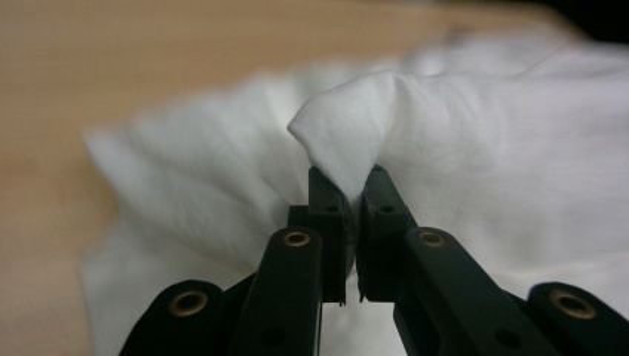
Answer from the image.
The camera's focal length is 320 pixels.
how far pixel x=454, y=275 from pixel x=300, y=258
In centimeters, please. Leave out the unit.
3.1
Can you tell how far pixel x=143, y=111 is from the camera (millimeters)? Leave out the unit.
184
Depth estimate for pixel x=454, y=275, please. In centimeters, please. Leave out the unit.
6.1
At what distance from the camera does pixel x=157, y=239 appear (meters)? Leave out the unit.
0.127
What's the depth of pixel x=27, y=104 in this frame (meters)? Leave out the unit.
0.170
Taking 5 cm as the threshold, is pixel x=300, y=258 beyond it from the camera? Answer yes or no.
yes
